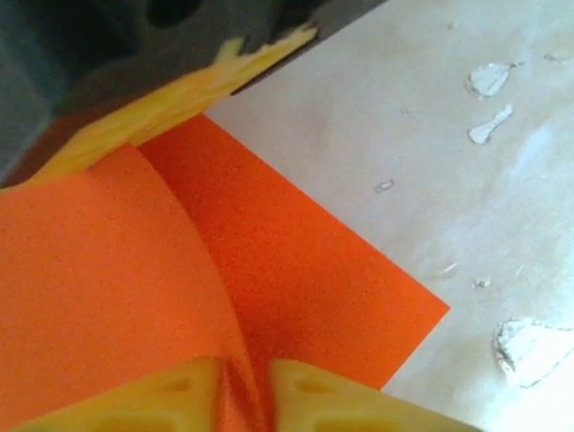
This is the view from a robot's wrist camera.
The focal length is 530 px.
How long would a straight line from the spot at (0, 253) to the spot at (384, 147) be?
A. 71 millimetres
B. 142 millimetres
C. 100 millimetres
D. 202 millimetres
C.
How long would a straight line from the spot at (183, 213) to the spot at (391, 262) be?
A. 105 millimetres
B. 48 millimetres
B.
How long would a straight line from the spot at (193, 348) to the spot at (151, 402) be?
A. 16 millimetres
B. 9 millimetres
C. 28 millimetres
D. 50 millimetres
D.
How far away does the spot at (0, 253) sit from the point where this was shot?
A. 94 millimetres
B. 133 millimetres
B.
